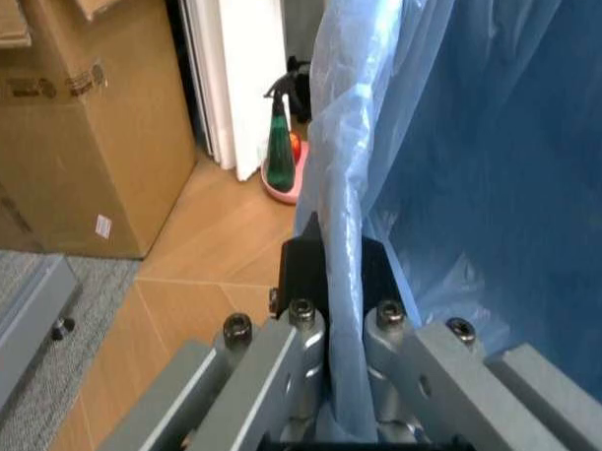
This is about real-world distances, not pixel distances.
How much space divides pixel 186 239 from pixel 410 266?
2.037ft

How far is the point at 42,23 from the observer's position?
471 mm

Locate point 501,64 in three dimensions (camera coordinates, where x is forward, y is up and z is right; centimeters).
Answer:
(18.2, 6.9, 11.5)

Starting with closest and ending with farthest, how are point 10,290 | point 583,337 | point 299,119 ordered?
1. point 583,337
2. point 10,290
3. point 299,119

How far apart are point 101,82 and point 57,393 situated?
421 millimetres

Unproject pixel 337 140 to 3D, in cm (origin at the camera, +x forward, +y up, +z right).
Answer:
(9.8, 2.0, 1.1)

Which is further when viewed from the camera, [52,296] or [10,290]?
[10,290]

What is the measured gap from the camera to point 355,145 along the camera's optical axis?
0.10m

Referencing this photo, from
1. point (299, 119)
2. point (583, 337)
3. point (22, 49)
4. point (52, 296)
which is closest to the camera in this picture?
point (583, 337)

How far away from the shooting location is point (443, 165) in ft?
0.75

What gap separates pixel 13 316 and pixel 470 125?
2.248 ft

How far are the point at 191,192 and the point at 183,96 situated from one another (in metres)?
0.20

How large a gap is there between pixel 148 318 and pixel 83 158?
0.851 ft

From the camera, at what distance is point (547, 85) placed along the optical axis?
177 mm

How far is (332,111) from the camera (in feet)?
0.34

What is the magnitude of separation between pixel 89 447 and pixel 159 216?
39.1 cm

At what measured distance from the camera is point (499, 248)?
0.23m

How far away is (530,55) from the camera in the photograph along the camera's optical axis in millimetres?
173

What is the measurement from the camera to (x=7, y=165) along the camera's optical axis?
2.020 ft

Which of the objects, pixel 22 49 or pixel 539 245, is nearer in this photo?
pixel 539 245

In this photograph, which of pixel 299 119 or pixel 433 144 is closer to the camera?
pixel 433 144

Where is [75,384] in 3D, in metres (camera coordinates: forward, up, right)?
(0.552, -0.211, -0.400)

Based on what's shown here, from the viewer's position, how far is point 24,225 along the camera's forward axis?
700 mm
